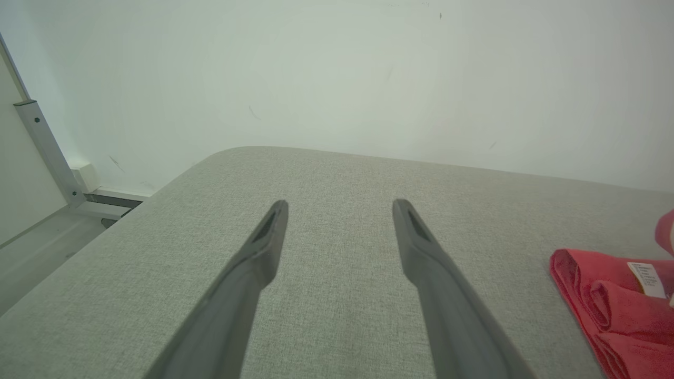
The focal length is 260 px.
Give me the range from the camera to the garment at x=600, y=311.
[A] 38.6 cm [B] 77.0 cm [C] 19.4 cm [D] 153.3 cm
C
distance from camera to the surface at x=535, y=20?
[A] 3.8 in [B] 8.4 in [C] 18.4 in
C
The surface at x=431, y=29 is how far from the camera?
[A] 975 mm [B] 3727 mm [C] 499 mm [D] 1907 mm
C
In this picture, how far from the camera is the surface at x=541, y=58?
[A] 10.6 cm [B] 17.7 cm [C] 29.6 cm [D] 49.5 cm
D
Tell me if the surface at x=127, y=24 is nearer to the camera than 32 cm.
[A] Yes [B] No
B
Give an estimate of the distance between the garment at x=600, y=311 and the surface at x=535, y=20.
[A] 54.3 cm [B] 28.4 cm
A
